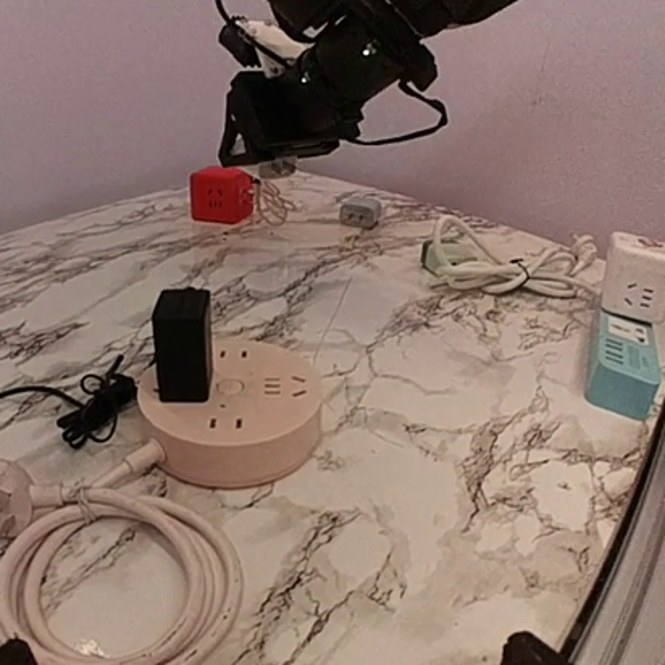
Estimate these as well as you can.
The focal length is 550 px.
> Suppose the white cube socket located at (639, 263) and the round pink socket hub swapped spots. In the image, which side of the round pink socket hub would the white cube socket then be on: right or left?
left
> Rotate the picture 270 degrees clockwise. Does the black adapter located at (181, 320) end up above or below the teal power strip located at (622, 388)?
below
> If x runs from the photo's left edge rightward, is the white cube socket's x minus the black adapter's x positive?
yes
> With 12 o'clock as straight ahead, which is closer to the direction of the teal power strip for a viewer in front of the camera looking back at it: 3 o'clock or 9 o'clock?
9 o'clock
